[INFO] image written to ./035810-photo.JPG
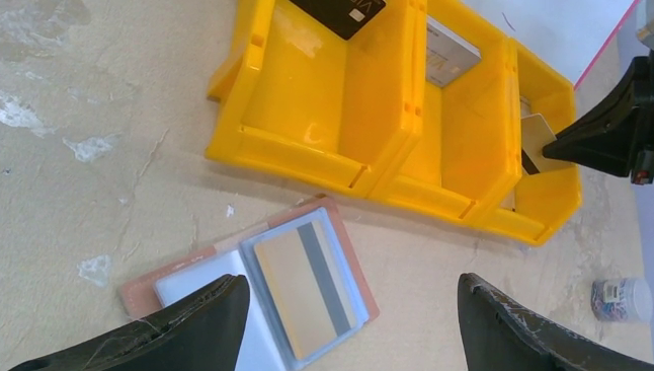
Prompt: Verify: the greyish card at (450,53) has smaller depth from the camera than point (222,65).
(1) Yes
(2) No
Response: 2

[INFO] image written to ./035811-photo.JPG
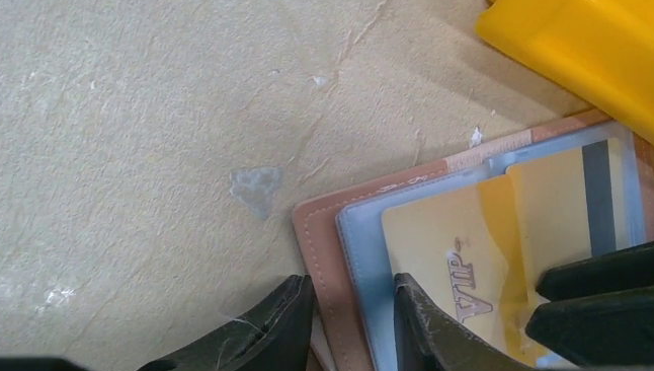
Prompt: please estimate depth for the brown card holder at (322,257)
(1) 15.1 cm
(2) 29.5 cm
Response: 1

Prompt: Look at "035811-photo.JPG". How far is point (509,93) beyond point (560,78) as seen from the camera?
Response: 2.6 cm.

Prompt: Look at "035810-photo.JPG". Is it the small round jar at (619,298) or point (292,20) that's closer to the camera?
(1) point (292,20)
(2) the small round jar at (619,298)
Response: 1

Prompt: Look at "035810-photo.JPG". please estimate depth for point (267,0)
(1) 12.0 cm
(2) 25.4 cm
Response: 2

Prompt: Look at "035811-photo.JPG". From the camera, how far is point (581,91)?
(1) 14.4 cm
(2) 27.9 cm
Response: 1

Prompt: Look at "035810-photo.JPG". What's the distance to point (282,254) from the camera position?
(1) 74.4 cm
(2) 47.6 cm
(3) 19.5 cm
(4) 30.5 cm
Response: 4

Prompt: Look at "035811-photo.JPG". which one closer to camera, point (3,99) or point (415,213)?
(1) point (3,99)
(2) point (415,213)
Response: 1

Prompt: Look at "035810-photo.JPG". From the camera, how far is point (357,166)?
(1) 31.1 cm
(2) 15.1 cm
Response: 1

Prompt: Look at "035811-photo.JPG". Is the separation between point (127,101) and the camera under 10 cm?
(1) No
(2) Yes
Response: 1

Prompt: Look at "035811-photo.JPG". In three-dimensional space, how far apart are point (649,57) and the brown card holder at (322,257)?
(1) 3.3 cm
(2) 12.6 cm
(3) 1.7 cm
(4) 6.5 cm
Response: 2

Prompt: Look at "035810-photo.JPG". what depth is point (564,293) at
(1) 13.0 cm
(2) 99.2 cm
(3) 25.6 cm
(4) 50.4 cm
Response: 4

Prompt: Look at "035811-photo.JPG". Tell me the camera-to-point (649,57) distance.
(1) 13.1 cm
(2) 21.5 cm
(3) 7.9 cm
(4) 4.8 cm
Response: 1

